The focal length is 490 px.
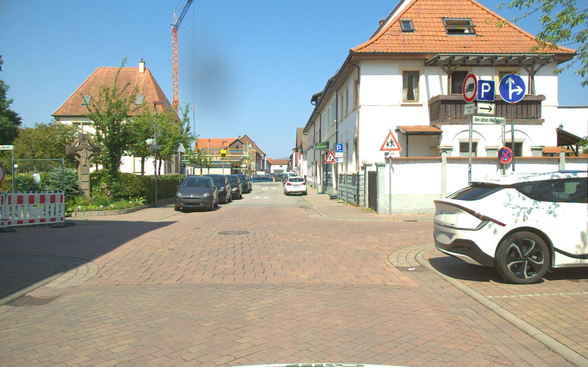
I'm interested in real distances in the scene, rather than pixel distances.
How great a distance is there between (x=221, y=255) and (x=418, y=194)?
1094 cm

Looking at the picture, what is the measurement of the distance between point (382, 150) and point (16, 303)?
14.2m

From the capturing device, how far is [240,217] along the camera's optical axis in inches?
707

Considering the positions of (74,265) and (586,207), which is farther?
(74,265)

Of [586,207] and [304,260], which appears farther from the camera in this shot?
[304,260]

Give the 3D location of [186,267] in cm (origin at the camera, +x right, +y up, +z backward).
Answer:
(-190, -141, -842)

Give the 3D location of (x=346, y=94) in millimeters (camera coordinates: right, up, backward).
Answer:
(2719, 4675, -27992)

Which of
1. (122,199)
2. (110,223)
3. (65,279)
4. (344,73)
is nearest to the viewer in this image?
(65,279)

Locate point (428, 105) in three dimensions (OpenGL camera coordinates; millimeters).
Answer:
(5991, 3281, -22823)

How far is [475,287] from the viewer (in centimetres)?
692

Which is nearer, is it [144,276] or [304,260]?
[144,276]

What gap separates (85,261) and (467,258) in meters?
6.85

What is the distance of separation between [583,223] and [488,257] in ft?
4.72

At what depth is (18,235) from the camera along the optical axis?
13.0 m

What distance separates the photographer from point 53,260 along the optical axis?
9.47m

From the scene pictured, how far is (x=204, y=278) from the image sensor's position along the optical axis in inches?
297

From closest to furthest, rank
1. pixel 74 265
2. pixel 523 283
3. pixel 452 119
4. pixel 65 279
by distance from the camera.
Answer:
pixel 523 283 → pixel 65 279 → pixel 74 265 → pixel 452 119

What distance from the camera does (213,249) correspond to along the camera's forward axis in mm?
10241

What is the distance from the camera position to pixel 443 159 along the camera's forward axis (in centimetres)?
1867

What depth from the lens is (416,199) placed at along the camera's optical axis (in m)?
18.6

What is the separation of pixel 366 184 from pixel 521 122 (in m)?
7.20

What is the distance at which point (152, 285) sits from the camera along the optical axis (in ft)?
23.3

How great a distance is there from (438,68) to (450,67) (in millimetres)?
1498
